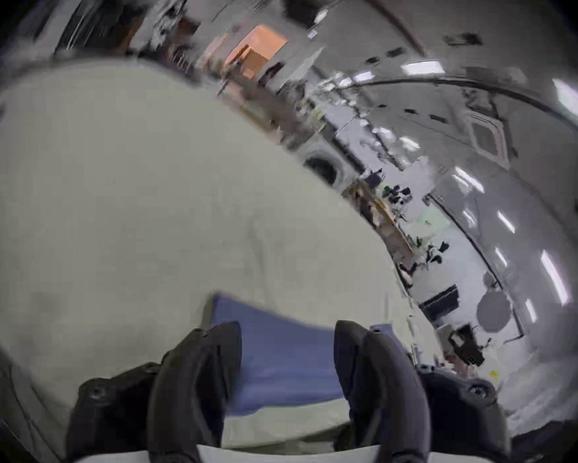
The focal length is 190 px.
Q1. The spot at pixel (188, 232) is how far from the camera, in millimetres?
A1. 213

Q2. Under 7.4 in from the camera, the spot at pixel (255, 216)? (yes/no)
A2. no

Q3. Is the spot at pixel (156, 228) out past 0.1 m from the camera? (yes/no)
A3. yes

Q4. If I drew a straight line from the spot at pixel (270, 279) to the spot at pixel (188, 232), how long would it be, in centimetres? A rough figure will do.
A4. 13

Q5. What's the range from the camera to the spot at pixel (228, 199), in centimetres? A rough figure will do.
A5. 30

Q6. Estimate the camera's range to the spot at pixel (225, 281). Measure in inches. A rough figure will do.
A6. 9

